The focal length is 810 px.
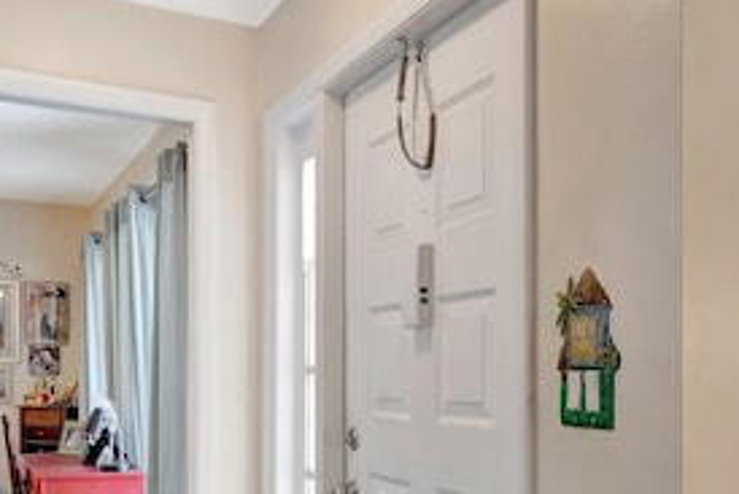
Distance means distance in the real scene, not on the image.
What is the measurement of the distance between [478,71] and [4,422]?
16.1 feet

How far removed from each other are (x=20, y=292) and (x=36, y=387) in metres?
0.74

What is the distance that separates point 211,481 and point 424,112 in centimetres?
146

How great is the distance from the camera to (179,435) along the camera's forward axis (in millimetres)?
3281

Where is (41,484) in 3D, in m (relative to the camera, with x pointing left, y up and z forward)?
(1.59, -1.16, 3.79)

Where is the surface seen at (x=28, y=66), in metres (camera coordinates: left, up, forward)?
(1.08, 0.55, 2.70)

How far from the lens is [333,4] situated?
2516mm

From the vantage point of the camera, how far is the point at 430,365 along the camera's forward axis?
196 cm

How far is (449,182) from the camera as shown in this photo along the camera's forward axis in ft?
6.40

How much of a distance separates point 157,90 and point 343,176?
815mm

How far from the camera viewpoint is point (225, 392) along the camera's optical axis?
2.78m

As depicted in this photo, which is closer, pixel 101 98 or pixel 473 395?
pixel 473 395

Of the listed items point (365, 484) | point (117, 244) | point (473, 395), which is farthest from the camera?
point (117, 244)

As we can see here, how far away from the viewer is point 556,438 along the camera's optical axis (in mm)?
1446

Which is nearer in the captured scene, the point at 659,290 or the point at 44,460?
the point at 659,290

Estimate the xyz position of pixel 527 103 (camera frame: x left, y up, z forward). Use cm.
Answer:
(-30, 26, 160)

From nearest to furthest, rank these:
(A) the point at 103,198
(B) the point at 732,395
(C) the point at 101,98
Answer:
1. (B) the point at 732,395
2. (C) the point at 101,98
3. (A) the point at 103,198

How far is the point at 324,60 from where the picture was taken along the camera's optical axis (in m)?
2.51

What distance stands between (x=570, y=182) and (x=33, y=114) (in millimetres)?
3612

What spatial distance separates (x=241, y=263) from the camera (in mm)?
2876

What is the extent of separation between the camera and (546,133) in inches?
61.4

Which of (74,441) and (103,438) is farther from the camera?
(74,441)

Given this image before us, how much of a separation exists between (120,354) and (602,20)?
4.06 m
